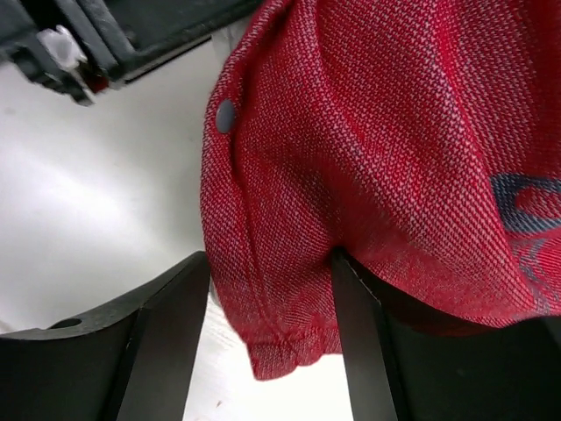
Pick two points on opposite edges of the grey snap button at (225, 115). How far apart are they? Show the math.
True size ≈ 1.2 cm
Edge pixels: (225, 99), (225, 133)
Size in pixels = 133 - 99 = 34 px
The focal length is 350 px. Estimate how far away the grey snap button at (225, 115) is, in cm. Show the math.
Depth = focal length * true size / size in pixels = 350 * 1.2 / 34 = 12.4 cm
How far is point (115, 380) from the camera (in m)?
0.066
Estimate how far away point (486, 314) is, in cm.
13.4
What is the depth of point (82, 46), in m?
0.092
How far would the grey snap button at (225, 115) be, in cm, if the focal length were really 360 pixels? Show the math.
Depth = focal length * true size / size in pixels = 360 * 1.2 / 34 = 12.7 cm
